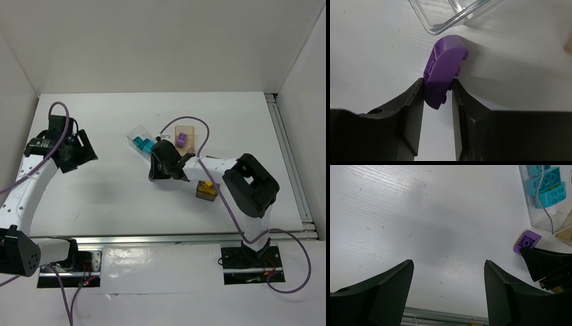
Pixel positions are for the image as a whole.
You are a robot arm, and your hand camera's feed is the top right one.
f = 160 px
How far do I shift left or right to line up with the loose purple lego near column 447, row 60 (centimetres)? Probably 0.8 cm right.
